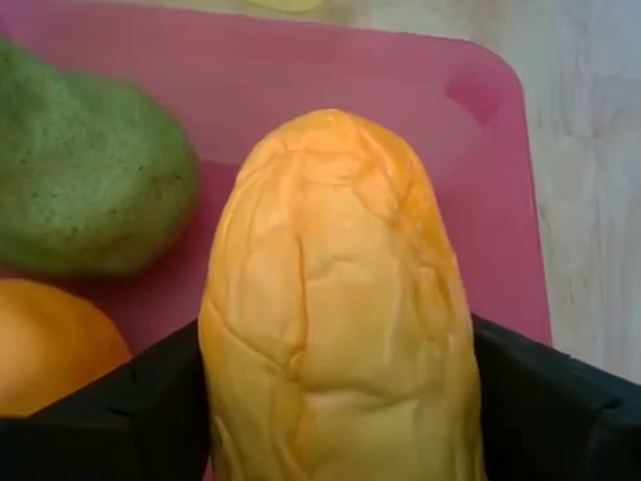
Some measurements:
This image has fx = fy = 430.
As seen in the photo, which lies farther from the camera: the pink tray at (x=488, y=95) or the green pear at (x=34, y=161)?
pink tray

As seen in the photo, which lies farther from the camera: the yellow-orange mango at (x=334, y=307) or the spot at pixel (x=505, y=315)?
spot at pixel (x=505, y=315)

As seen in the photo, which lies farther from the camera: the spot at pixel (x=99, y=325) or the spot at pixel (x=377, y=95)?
spot at pixel (x=377, y=95)

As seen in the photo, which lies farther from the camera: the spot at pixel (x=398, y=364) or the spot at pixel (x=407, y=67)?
spot at pixel (x=407, y=67)

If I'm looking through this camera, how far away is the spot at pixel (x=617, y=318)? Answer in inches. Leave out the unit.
6.7

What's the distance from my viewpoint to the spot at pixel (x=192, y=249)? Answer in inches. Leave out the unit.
6.6

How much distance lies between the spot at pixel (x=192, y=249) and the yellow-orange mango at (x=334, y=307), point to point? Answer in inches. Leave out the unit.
4.3

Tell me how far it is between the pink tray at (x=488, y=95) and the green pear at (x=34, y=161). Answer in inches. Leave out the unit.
7.7

